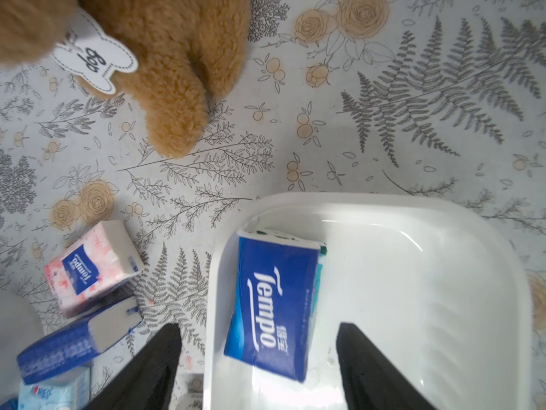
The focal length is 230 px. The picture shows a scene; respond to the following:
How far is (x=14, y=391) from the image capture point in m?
0.210

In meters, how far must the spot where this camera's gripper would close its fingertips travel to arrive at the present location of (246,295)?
0.042

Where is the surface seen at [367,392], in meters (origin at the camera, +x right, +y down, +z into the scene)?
(0.029, 0.055, 0.074)

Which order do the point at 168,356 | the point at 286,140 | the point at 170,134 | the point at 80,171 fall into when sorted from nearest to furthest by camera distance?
the point at 168,356, the point at 170,134, the point at 286,140, the point at 80,171

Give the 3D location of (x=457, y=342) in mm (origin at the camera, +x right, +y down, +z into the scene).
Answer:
(130, 91, 171)

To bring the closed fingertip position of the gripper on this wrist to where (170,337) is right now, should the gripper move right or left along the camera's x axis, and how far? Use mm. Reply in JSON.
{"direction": "left", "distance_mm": 33}

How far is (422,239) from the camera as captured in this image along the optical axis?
0.603 feet

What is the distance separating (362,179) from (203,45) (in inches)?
6.00

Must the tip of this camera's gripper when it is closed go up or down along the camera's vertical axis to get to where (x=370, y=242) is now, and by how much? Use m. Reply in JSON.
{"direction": "up", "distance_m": 0.023}

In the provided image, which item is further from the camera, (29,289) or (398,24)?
(29,289)

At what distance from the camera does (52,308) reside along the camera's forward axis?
0.224 meters

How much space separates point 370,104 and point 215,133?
13.2cm

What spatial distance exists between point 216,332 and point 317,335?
91mm

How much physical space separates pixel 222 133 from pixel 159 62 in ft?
0.243

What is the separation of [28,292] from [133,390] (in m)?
0.282

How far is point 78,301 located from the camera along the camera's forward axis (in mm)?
187

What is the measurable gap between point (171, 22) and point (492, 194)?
243 millimetres

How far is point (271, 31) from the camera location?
199 millimetres

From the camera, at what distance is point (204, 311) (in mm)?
204

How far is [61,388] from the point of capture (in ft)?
0.624

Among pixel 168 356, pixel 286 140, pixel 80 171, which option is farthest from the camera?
pixel 80 171

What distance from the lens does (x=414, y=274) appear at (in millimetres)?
184

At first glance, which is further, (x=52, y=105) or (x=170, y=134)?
(x=52, y=105)

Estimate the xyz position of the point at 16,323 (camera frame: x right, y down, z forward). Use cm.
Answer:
(-25.2, 10.9, 20.8)

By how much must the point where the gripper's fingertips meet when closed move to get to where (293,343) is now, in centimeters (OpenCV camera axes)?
(1.7, 2.3, 3.7)

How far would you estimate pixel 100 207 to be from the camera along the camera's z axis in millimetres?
218

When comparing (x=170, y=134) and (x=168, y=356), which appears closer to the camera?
(x=168, y=356)
